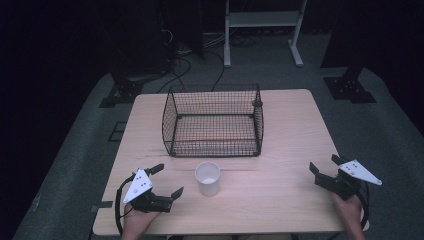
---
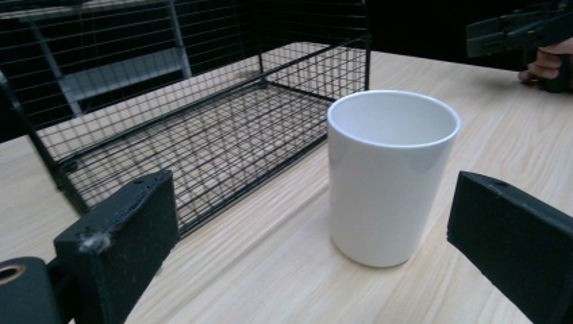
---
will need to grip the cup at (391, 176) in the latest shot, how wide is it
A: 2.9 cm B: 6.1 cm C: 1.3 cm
B
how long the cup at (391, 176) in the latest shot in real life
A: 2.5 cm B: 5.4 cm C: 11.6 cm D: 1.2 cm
C
